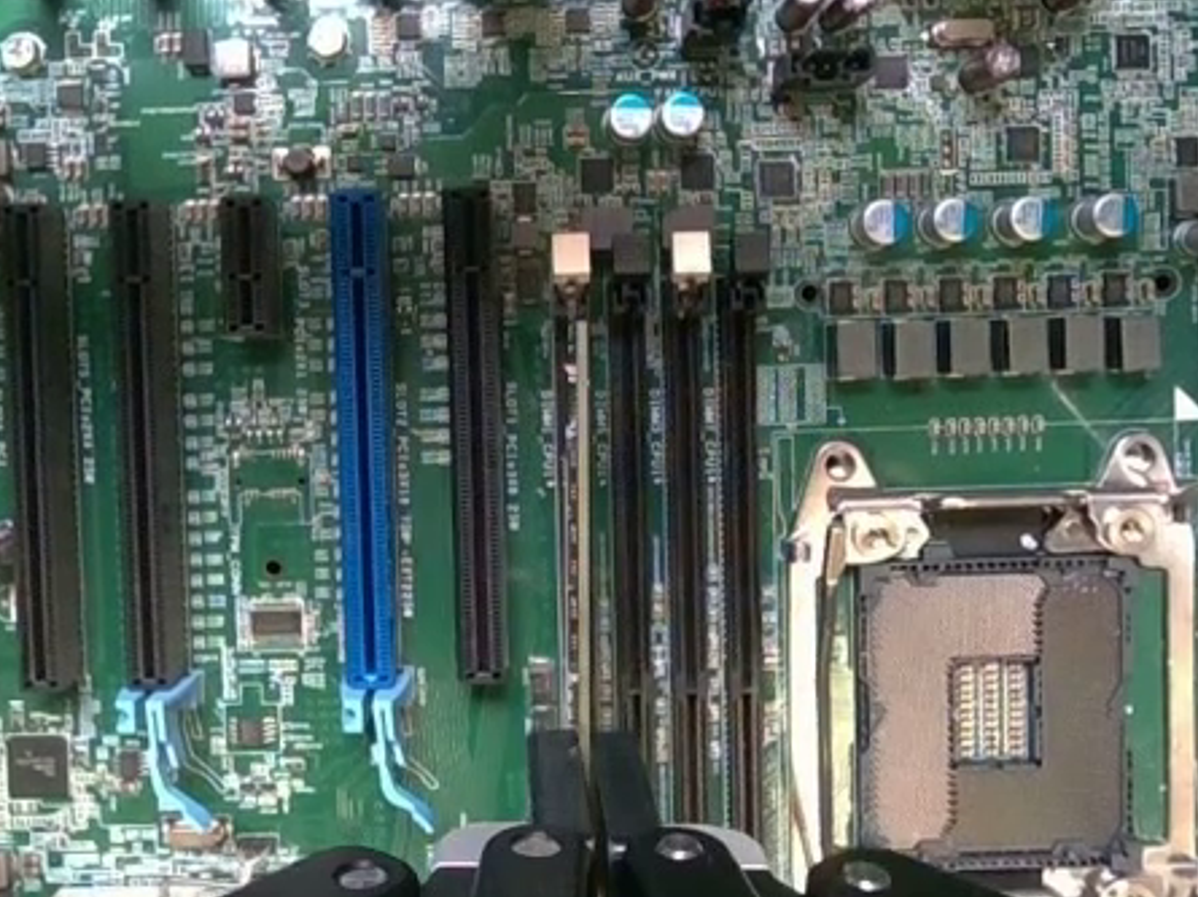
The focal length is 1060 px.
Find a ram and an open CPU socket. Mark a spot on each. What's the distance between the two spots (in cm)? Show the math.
Ram: pixel (574, 494), depth ≈ 20.0 cm
Open CPU socket: pixel (989, 707), depth ≈ 19.9 cm
Gap in the image plane ≈ 8.8 cm
Depth gap = 20.0 − 19.9 = 0.1 cm
Total distance = √(gap in the image plane² + depth gap²) = √(8.8² + 0.1²) = 8.8 cm
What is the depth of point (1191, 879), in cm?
19.8
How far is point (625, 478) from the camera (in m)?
0.199
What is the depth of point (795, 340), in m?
0.199
